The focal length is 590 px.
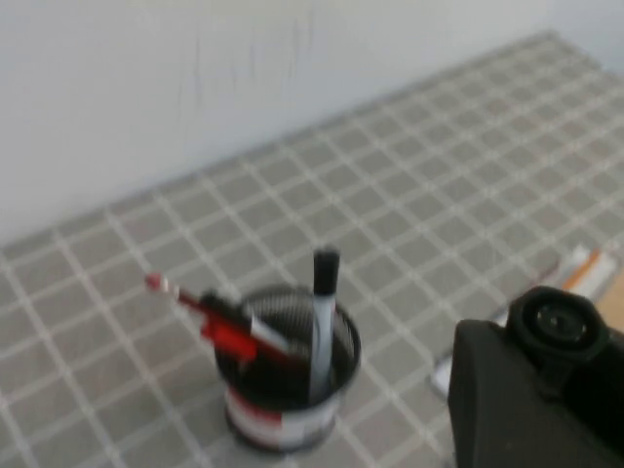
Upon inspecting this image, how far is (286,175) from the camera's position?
584mm

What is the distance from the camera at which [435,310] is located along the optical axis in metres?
0.500

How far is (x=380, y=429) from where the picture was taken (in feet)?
1.424

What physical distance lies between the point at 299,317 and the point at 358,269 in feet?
0.472

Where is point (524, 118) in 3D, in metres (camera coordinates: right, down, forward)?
(0.243, -0.138, 0.663)

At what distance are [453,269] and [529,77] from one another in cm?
31.6

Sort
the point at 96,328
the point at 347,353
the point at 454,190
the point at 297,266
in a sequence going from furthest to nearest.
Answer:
the point at 454,190, the point at 297,266, the point at 96,328, the point at 347,353

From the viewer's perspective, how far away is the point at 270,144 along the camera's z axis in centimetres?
60.8

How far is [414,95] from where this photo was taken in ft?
2.218

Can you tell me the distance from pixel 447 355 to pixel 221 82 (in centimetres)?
30.5

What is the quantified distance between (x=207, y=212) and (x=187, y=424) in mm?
200

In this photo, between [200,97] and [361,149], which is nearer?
[200,97]

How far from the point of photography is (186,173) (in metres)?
0.579

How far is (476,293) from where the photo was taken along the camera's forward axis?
0.514 m

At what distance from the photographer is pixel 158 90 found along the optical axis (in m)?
0.494

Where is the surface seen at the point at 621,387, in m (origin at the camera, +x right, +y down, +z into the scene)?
(0.052, 0.024, 0.098)

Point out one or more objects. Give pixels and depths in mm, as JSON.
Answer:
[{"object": "marker", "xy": [324, 323], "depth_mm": 353}, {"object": "holder", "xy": [288, 391], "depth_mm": 366}]

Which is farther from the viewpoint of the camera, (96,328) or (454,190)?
(454,190)
